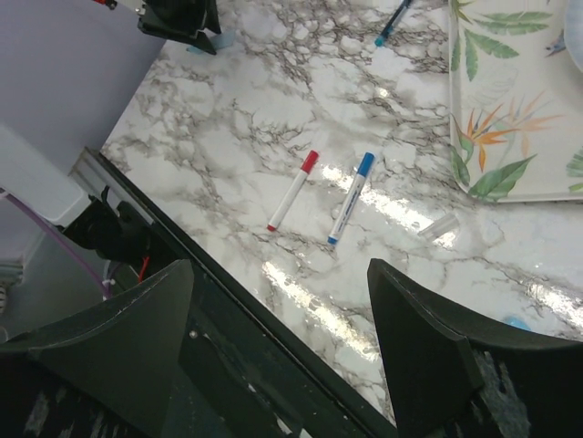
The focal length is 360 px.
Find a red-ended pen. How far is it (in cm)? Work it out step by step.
Location: (311, 160)
Opposite edges: (270, 230), (316, 151)
Apparent size = √((316 - 270)² + (230 - 151)²) = 91 px
True size ≈ 12.3 cm
Distance from the camera = focal length × true size / apparent size = 360 × 12.3 / 91 = 48.7 cm
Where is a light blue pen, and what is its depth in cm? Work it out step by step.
Location: (367, 161)
Opposite edges: (331, 243), (371, 153)
Apparent size = √((371 - 331)² + (243 - 153)²) = 98 px
True size ≈ 12.2 cm
Distance from the camera = focal length × true size / apparent size = 360 × 12.2 / 98 = 44.8 cm
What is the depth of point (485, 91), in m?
0.40
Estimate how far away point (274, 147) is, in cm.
52.5
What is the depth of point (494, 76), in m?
0.40
